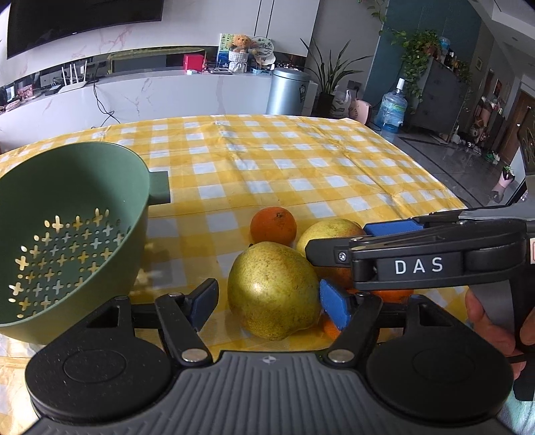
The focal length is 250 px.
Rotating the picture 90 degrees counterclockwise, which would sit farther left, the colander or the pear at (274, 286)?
the colander
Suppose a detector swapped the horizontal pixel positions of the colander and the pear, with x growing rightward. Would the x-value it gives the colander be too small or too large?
too large
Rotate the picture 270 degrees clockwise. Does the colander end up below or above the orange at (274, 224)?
below
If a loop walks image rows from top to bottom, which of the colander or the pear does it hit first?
the colander
